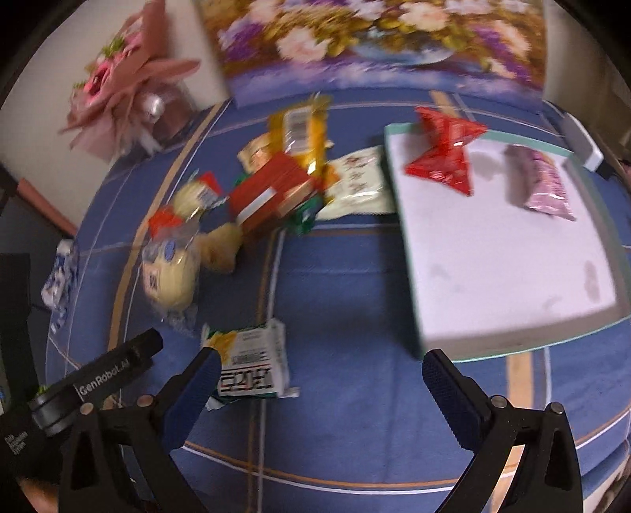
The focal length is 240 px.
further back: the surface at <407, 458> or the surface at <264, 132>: surface at <264, 132>
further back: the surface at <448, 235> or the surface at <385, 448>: surface at <448, 235>
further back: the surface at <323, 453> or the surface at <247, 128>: surface at <247, 128>
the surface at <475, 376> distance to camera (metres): 0.140
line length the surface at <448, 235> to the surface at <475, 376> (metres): 0.118
